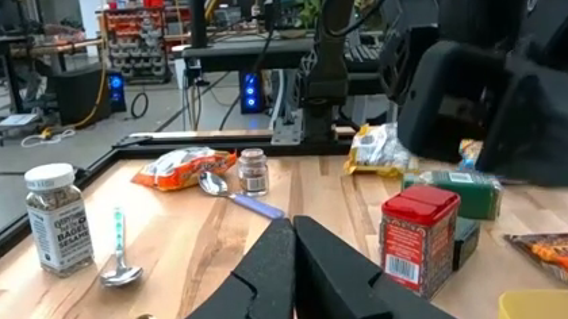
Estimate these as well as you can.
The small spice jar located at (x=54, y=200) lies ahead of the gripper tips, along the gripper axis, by 29.1 centimetres.
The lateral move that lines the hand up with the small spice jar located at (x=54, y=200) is 20.3 centimetres to the left.
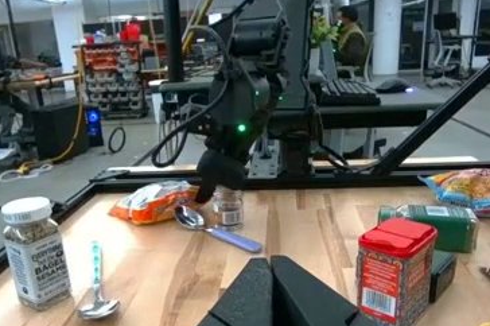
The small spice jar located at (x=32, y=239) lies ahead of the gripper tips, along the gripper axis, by 29.0 centimetres.
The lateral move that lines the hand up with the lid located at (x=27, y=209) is 20.5 centimetres to the left.
